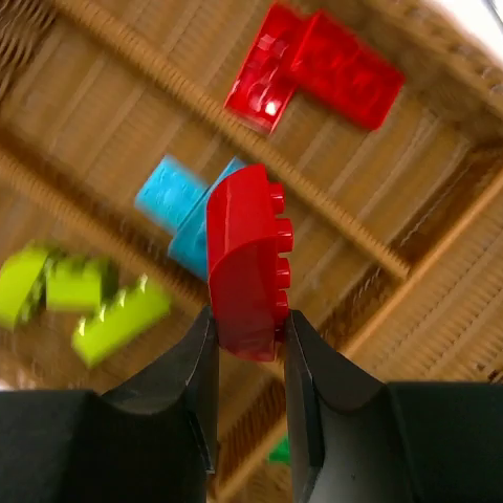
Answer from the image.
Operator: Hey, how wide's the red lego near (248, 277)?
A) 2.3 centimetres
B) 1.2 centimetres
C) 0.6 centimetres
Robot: A) 2.3 centimetres
